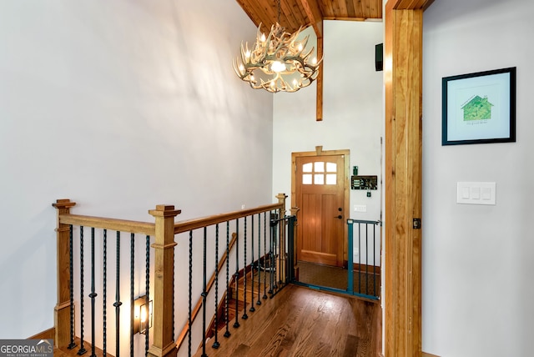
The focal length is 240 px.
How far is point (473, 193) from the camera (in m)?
1.324
